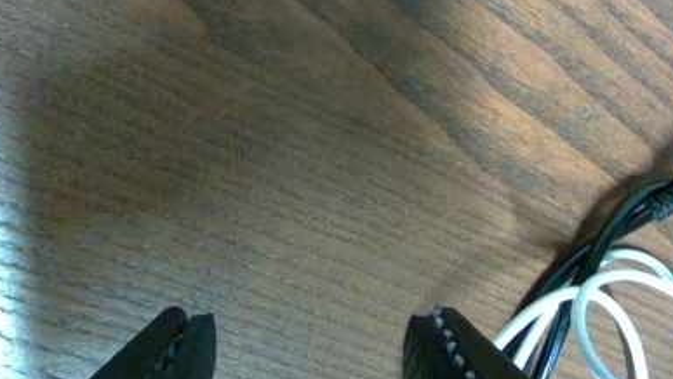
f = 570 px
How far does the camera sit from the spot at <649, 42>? 16.8 cm.
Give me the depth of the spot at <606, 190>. 17.0 cm.
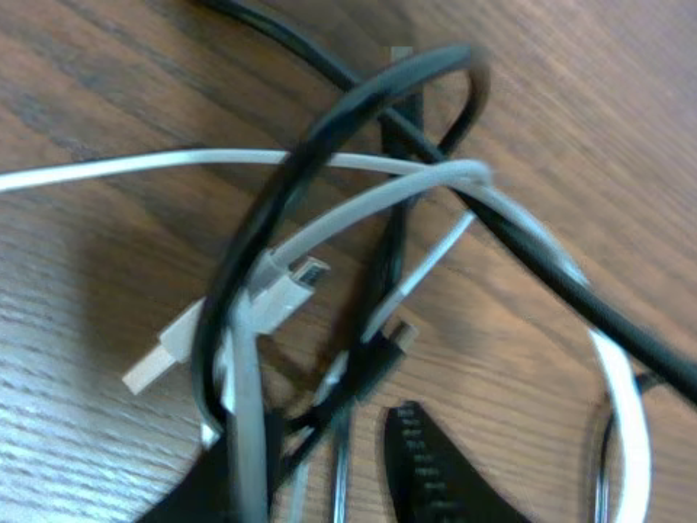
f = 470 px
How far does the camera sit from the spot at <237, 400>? 8.4 cm.
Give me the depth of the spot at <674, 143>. 20.2 cm.
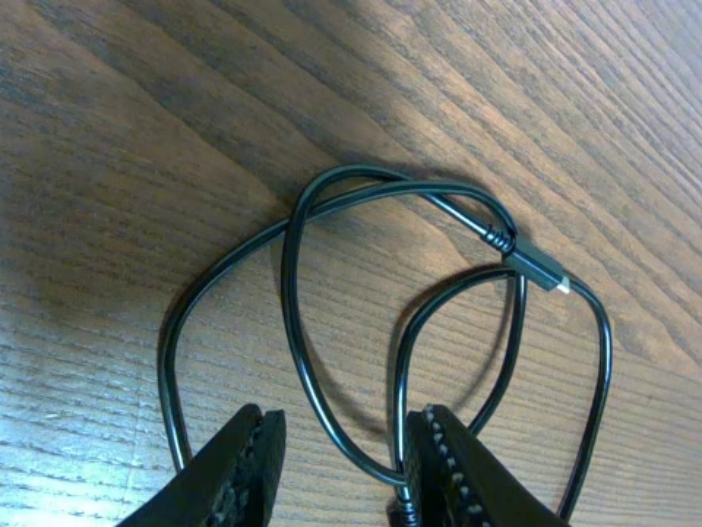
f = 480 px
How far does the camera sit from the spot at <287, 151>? 13.2 cm.
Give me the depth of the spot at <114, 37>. 10.8 cm.
